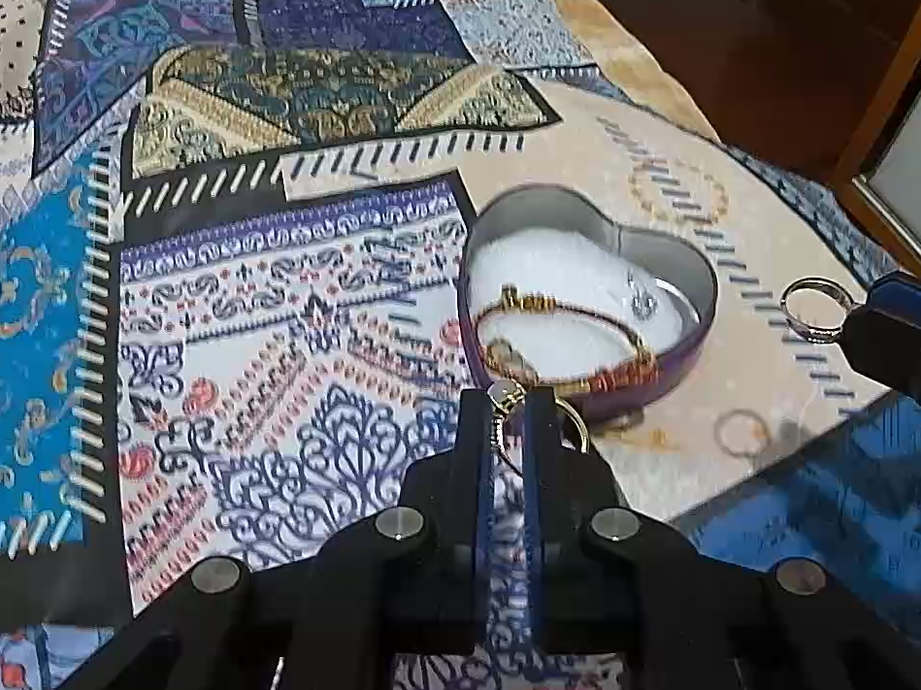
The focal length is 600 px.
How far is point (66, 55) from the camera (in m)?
0.361
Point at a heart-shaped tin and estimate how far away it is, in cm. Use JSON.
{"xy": [690, 278], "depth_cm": 22.6}
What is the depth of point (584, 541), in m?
0.076
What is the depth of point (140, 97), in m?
0.312
